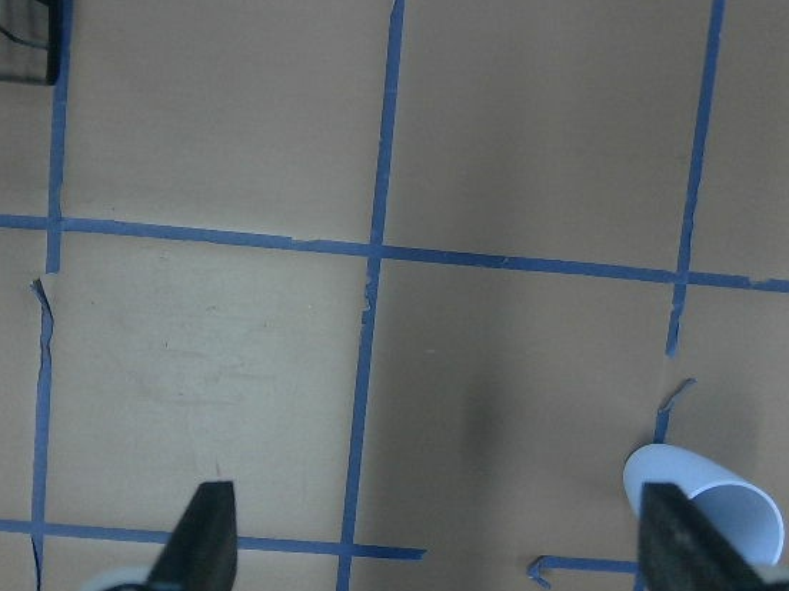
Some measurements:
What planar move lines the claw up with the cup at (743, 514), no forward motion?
Right: 241 mm, then down: 152 mm
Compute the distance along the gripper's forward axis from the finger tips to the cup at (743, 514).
Roughly 287 mm
